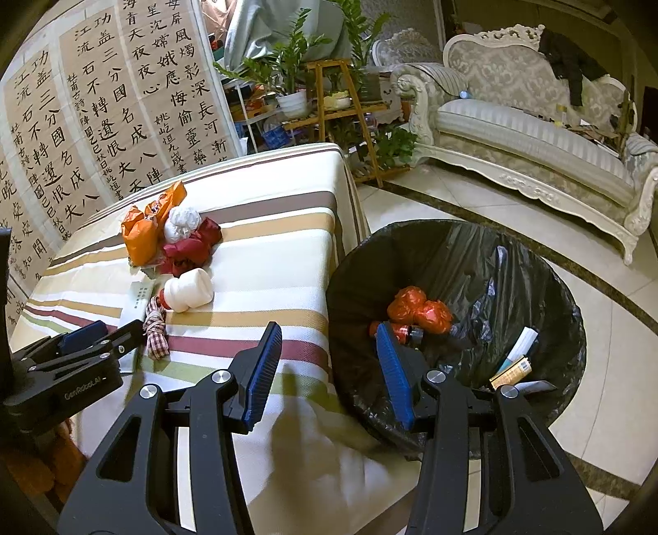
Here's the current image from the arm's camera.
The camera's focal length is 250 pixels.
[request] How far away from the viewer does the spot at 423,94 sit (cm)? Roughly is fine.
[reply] Roughly 115 cm from the viewpoint.
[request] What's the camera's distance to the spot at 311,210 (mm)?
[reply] Looks like 226 mm.
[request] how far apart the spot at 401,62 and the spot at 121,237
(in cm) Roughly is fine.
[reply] The distance is about 319 cm.
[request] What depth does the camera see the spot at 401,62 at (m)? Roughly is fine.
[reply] About 2.16 m from the camera.
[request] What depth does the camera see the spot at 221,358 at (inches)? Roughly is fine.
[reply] 5 in from the camera.
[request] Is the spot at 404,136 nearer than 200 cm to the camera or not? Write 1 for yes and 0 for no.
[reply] 1
